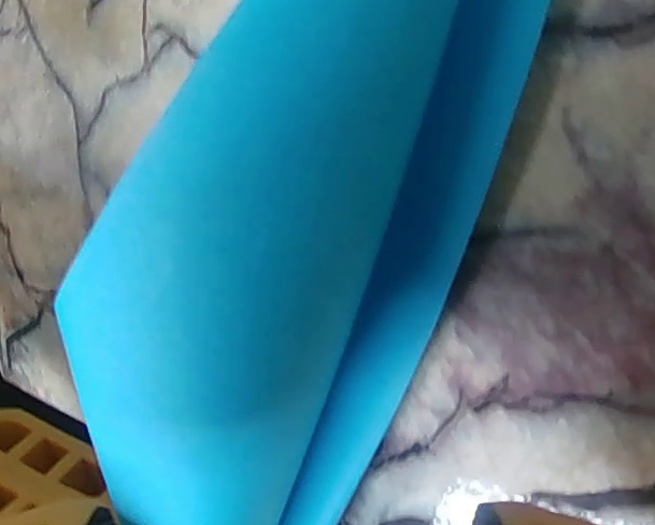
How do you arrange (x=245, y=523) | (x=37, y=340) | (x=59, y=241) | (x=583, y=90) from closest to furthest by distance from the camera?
(x=583, y=90) < (x=245, y=523) < (x=59, y=241) < (x=37, y=340)

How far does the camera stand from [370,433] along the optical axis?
134mm

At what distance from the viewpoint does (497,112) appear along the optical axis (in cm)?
10.9

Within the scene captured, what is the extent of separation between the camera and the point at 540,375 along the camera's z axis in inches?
4.42

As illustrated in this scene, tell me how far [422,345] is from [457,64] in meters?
0.048

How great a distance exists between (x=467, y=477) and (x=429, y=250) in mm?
42

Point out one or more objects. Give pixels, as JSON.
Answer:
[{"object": "paper", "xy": [300, 218]}]

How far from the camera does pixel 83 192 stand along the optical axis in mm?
211

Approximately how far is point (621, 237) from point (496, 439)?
4.1 cm

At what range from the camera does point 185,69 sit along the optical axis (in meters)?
0.168

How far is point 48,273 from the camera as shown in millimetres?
235

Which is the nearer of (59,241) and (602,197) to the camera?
(602,197)

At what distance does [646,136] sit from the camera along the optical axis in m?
0.095

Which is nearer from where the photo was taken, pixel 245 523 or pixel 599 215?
pixel 599 215

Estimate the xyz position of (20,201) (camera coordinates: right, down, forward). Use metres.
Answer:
(-0.112, -0.020, 0.247)

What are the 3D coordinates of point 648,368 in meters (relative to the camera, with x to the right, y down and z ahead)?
(0.048, 0.017, 0.099)

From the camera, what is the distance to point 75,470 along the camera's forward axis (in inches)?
5.78

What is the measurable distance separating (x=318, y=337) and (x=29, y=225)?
0.172 m
